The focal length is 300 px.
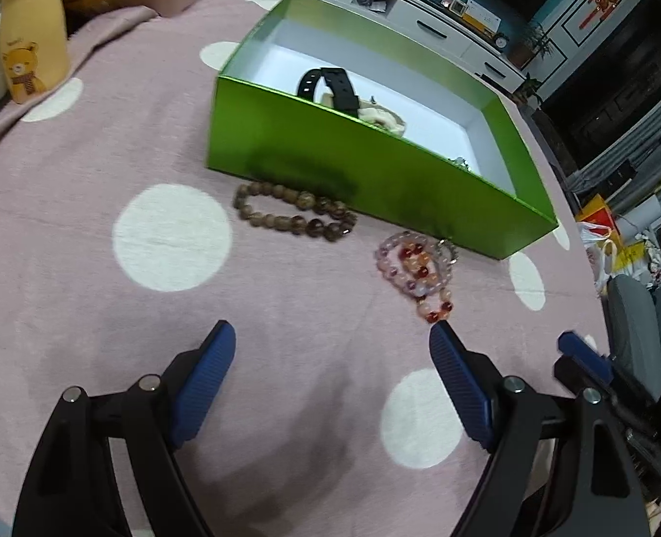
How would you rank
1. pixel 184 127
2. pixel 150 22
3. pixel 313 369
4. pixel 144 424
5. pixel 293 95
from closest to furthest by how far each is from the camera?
pixel 144 424 → pixel 293 95 → pixel 313 369 → pixel 184 127 → pixel 150 22

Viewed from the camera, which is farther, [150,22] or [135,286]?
[150,22]

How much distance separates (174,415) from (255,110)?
0.141 meters

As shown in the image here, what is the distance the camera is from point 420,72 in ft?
0.916

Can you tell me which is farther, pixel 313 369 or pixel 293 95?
pixel 313 369

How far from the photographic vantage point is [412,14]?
49.52 inches

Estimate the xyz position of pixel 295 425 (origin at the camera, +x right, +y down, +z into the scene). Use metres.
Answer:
(-0.019, 0.084, 0.142)

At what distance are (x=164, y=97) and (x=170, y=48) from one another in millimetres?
90

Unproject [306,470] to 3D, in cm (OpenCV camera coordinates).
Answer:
(-1.3, 11.0, 13.4)

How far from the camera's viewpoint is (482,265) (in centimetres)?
24.9

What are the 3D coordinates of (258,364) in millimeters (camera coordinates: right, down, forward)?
(-37, 51, 148)

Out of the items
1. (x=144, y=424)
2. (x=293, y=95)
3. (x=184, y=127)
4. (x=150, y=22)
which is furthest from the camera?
(x=150, y=22)

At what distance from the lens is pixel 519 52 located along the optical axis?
1.503 metres

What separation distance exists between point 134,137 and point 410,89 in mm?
301

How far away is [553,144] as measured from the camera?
2.002 metres

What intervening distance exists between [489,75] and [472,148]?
6.758 ft

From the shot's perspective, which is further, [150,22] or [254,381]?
[150,22]

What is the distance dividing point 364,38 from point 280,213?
228mm

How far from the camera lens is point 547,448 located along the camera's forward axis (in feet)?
0.651

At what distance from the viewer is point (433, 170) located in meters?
0.165

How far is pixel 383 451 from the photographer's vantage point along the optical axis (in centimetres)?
15.3

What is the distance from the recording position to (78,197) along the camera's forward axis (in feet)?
0.437

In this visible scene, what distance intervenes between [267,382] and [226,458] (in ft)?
0.158
